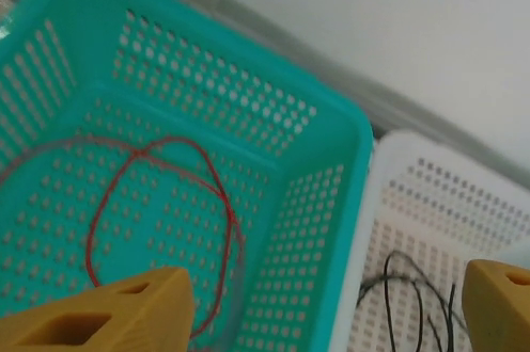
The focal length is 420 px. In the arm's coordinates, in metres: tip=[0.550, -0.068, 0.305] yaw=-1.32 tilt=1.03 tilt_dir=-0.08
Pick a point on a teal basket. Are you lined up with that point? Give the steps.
Teal basket: at (97, 54)
Going straight down, the gripper lands at: (145, 328)
Offset right in the picture ≈ -0.081 m
Offset up in the picture ≈ 0.196 m
Picture right, in the arm's axes = (cos(yaw), sin(yaw)) = (cos(-1.32), sin(-1.32)) = (0.248, -0.969)
Picture up, in the arm's axes = (-sin(yaw), cos(yaw)) = (0.969, 0.248)
Move = offset right · picture right + offset up · picture up = -0.081 · (0.248, -0.969) + 0.196 · (0.969, 0.248) = (0.170, 0.127) m
Target = tip + move = (0.550, -0.068) + (0.170, 0.127) = (0.720, 0.059) m
Length of the move = √(0.170² + 0.127²) = 0.212 m
Lined up (within 0.02 m)? 0.212 ≥ 0.02, so no
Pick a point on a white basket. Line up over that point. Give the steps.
White basket: at (442, 209)
Going straight down, the gripper lands at: (145, 328)
Offset right in the picture ≈ 0.252 m
Offset up in the picture ≈ 0.114 m
Picture right, in the arm's axes = (cos(yaw), sin(yaw)) = (cos(-1.32), sin(-1.32)) = (0.248, -0.969)
Picture up, in the arm's axes = (-sin(yaw), cos(yaw)) = (0.969, 0.248)
Move = offset right · picture right + offset up · picture up = 0.252 · (0.248, -0.969) + 0.114 · (0.969, 0.248) = (0.173, -0.216) m
Target = tip + move = (0.550, -0.068) + (0.173, -0.216) = (0.723, -0.284) m
Length of the move = √(0.173² + (-0.216)²) = 0.277 m
Lined up to begin with (within 0.02 m)? 0.277 ≥ 0.02, so no
